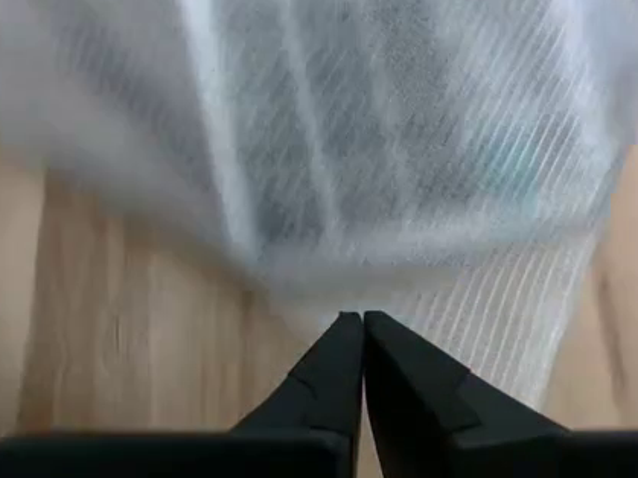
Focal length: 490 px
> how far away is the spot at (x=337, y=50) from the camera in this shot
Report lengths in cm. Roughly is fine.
roughly 17 centimeters
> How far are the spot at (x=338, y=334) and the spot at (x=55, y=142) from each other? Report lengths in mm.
roughly 112 millimeters
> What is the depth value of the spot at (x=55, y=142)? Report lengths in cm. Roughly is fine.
roughly 15 centimeters
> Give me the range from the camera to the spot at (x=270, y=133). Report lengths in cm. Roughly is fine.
roughly 16 centimeters
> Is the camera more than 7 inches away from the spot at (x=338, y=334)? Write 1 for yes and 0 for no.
0
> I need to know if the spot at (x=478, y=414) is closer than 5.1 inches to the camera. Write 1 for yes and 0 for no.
1
